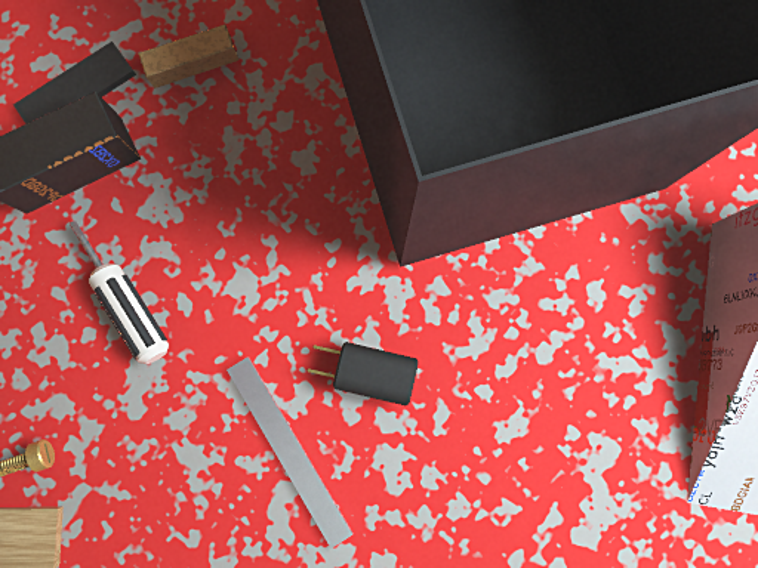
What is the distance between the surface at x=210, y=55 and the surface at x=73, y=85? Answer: ~0.084 m.
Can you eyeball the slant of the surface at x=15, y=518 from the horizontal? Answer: ~0°.
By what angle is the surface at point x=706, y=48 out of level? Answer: ~90°.
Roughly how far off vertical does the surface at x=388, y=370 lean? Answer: ~89°.
